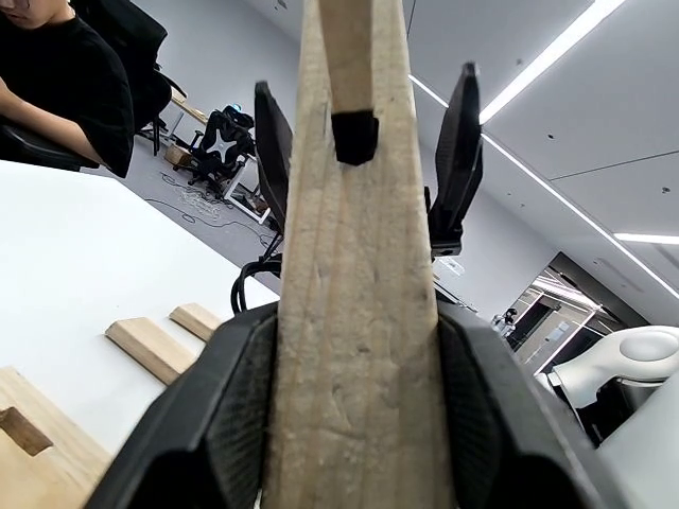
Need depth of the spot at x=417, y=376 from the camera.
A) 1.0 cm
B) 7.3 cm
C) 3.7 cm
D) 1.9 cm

B)

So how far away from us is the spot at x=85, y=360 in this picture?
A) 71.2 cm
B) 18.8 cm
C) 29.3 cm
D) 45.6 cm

C)

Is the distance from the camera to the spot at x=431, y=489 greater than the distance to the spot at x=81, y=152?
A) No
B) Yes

A)

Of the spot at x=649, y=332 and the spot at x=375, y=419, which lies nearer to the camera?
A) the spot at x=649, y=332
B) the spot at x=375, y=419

B)

